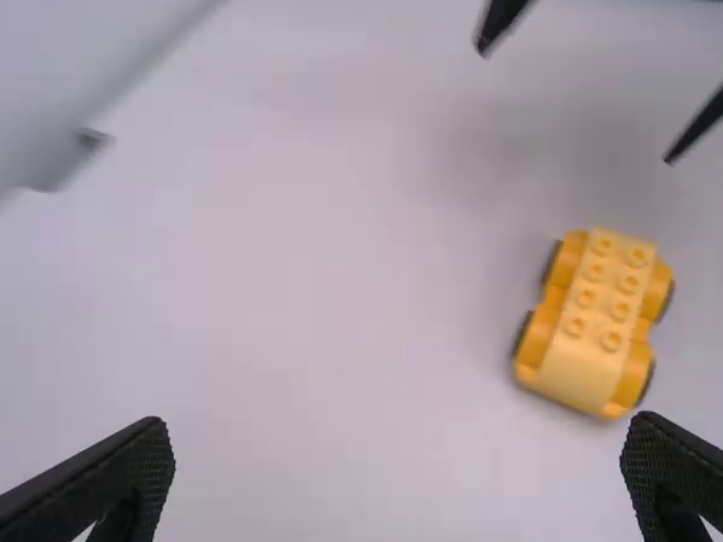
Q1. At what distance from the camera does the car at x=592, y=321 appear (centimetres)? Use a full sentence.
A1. From the lens, the car at x=592, y=321 is about 21.2 cm away.

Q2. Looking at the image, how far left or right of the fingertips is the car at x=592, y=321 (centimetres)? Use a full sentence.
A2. With respect to the gripper tips, the lateral displacement of the car at x=592, y=321 is 8.8 cm right.

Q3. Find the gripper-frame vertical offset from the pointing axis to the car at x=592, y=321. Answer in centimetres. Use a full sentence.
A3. The TCP, moving up or down in the gripper's own frame to center on the car at x=592, y=321, needs to go 4.2 cm down.

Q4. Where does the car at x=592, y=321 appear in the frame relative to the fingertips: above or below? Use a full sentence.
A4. The car at x=592, y=321 appears above the fingertips in the frame.

